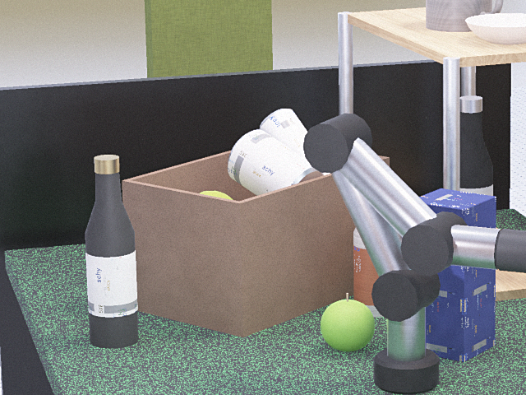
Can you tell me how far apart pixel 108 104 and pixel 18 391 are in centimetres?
45.2

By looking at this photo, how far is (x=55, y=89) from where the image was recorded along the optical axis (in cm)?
284.3

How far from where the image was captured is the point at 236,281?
2.410 m

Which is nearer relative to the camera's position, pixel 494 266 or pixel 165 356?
pixel 494 266

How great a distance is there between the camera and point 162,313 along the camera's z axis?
2.508m

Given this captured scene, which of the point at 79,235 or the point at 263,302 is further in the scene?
the point at 79,235

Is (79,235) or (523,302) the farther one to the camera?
(79,235)

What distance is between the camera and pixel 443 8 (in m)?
2.632

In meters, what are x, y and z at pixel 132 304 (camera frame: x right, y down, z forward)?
(-0.158, 0.129, 2.392)

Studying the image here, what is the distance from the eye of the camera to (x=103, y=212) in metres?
2.361

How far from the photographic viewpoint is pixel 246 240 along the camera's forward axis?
239.9cm

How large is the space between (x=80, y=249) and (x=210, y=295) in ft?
1.419

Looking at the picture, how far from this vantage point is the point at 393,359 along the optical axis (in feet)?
7.286

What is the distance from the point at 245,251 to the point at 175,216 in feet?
0.368

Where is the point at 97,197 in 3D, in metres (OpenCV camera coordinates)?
(-0.199, 0.000, 2.366)

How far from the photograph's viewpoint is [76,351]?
2383mm

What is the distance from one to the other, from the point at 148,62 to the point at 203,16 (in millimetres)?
161
